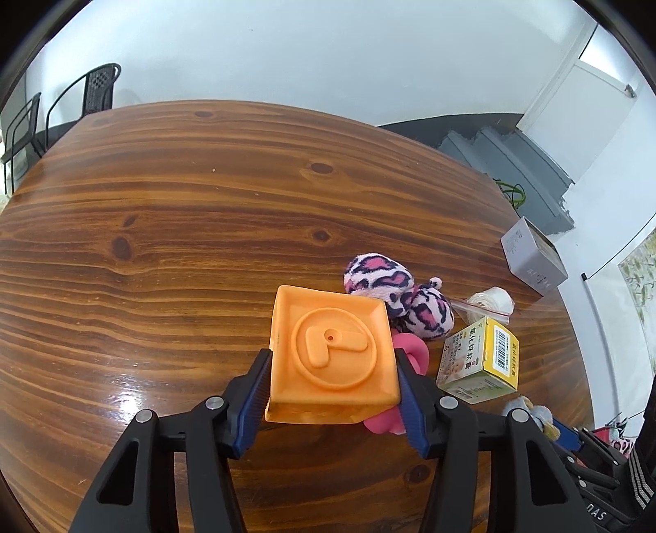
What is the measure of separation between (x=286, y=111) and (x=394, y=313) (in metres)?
0.388

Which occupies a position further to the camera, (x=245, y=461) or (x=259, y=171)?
(x=259, y=171)

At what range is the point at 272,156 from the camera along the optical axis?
0.857 ft

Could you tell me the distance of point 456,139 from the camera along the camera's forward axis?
1.368 metres

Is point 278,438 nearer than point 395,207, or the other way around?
point 278,438

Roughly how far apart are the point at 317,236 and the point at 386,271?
82 millimetres

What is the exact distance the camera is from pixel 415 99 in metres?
1.226

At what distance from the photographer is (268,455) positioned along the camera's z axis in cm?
11.9

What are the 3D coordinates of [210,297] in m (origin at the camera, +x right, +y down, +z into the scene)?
(-0.083, 0.006, 0.158)

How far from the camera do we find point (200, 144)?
241mm

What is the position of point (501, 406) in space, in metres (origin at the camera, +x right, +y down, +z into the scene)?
(0.162, 0.113, 0.182)

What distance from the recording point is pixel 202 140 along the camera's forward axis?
9.73 inches

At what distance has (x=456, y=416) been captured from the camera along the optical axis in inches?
2.64

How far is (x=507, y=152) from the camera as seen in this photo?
3.781 ft

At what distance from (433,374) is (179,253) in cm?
21.8

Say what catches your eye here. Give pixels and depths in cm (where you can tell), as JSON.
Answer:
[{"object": "orange block", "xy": [333, 356], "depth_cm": 10.2}, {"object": "table", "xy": [164, 247], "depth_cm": 16.4}, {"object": "leopard-print plush", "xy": [389, 297]}]

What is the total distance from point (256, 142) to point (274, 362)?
0.932 ft

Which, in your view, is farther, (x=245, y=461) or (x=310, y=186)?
(x=310, y=186)
